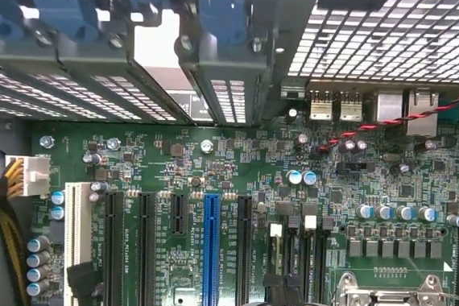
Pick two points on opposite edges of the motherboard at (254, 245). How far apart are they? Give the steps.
Actual size ≈ 26.5 cm
Edge pixels: (47, 245), (458, 245)
Size in pixels = 458 − 47 = 411 px
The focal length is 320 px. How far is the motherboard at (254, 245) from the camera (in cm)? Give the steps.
Distance = focal length × actual size ÷ size in pixels = 320 × 26.5 ÷ 411 = 20.6 cm
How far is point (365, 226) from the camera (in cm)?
20.4
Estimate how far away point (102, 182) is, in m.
0.196
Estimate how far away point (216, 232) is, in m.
0.195
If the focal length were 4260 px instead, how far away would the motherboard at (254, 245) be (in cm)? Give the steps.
Distance = focal length × actual size ÷ size in pixels = 4260 × 26.5 ÷ 411 = 274.7 cm
